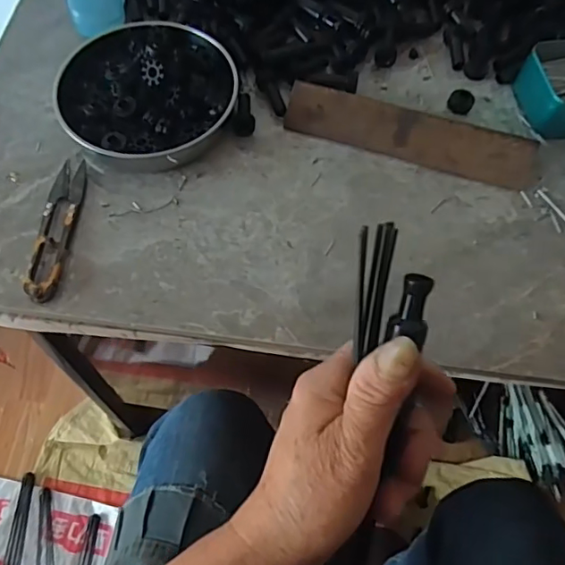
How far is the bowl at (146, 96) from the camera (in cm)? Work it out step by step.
Endpoints: (52, 96), (239, 96)
True size ≈ 14.7 cm
Size in the image = 239 − 52 = 187 px
Focal length ≈ 540 px
Depth = focal length × true size ÷ size in the image = 540 × 14.7 ÷ 187 = 42.4 cm
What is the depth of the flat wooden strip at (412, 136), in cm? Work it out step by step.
Endpoints: (288, 103), (540, 169)
True size ≈ 19.4 cm
Size in the image = √((540 − 288)² + (169 − 103)²) = 260 px
Depth = focal length × true size ÷ size in the image = 540 × 19.4 ÷ 260 = 40.3 cm
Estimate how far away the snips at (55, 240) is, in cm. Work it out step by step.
Endpoints: (82, 160), (41, 304)
True size ≈ 10.7 cm
Size in the image = √((82 − 41)² + (304 − 160)²) = 150 px
Depth = focal length × true size ÷ size in the image = 540 × 10.7 ÷ 150 = 38.5 cm
